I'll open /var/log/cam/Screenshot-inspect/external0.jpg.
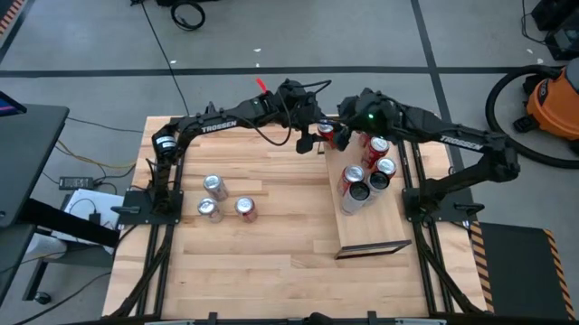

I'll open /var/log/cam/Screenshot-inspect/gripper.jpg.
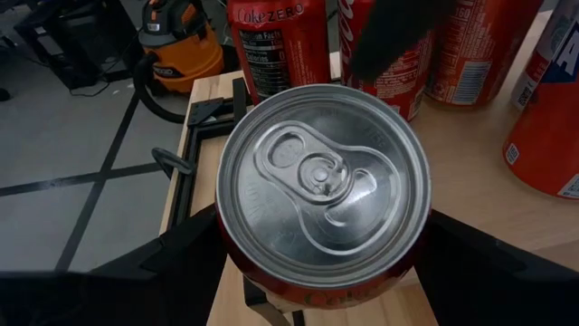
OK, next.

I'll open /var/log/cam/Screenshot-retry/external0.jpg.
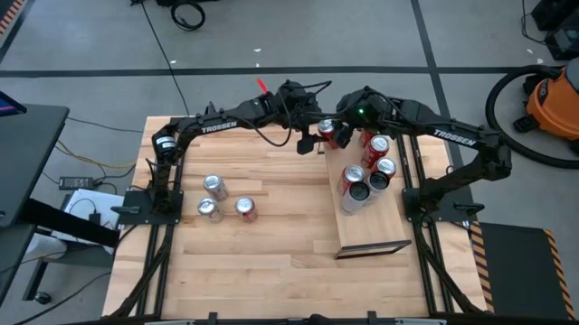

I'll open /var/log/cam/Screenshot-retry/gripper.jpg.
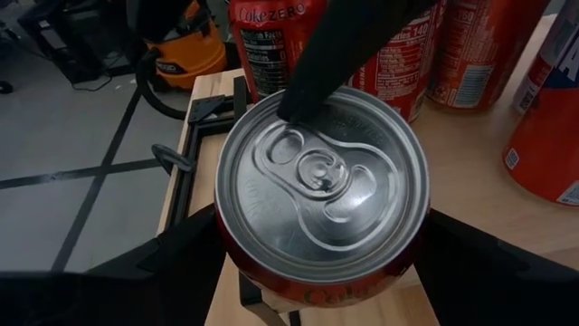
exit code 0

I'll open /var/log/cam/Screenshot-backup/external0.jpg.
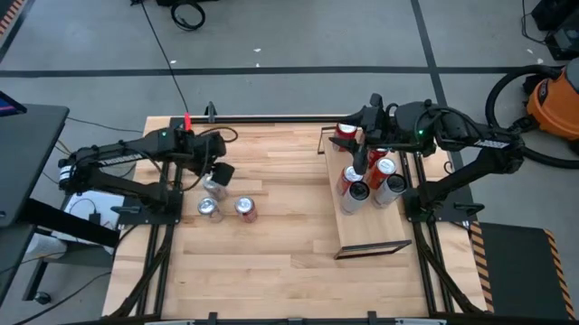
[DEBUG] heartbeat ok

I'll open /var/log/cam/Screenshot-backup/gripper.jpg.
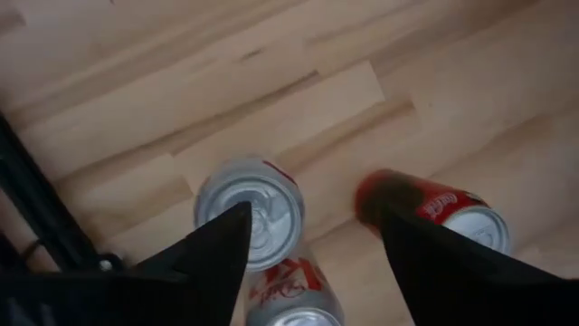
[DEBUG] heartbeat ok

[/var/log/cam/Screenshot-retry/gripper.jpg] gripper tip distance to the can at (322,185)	1.2 inches
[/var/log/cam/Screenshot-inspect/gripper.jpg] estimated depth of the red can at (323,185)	3.2 inches
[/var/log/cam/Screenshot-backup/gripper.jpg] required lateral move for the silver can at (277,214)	left
